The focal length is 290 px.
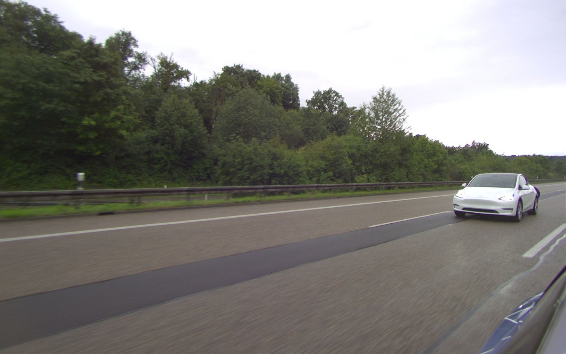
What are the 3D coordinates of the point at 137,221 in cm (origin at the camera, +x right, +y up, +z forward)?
(-416, -137, 858)

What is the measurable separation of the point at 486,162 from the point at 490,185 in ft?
157

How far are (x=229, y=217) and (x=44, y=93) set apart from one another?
22.2 metres

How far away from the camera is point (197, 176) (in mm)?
33193

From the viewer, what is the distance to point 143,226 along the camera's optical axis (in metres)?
7.90

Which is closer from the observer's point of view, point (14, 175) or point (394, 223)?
point (394, 223)

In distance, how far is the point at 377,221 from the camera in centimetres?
923

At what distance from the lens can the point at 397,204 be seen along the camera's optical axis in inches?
566

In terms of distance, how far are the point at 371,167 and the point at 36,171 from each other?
28647mm

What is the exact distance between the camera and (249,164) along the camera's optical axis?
60.2ft

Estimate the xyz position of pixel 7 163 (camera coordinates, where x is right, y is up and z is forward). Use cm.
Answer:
(-2062, 74, 2221)

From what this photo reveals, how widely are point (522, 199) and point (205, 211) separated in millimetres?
10864

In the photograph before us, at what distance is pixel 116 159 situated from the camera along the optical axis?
91.4 ft

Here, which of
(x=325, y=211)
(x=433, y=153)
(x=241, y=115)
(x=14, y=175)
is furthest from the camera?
(x=433, y=153)

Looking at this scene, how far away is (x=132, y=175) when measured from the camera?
1115 inches

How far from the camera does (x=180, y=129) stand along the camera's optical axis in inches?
1195

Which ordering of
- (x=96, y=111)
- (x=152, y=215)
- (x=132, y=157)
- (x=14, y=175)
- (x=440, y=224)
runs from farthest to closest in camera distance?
(x=132, y=157) > (x=96, y=111) > (x=14, y=175) > (x=152, y=215) > (x=440, y=224)

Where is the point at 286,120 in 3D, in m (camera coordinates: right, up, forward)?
(1.01, 7.12, 40.74)

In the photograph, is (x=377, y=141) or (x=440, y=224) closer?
(x=440, y=224)

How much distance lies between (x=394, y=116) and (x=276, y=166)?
1515cm

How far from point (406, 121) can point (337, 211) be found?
71.1ft

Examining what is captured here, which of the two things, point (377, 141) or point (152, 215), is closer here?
point (152, 215)

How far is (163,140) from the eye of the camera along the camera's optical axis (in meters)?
31.1
